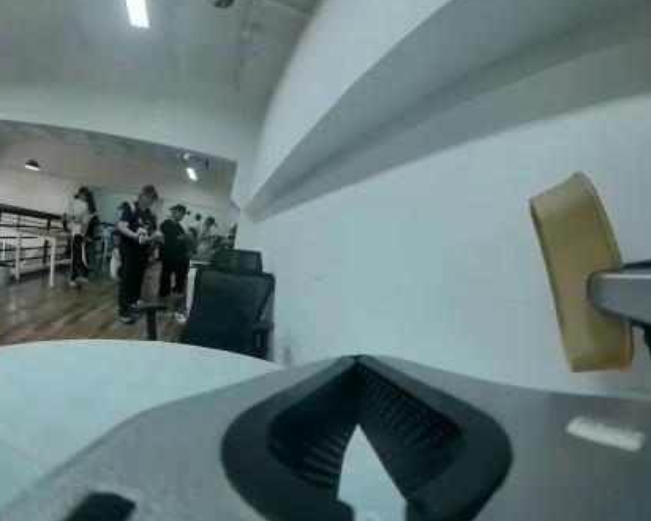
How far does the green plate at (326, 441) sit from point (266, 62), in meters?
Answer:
green plate not found
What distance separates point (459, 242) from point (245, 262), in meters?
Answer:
1.37 m
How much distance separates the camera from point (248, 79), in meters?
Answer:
2.41 m
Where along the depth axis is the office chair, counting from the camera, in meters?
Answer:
1.43 m
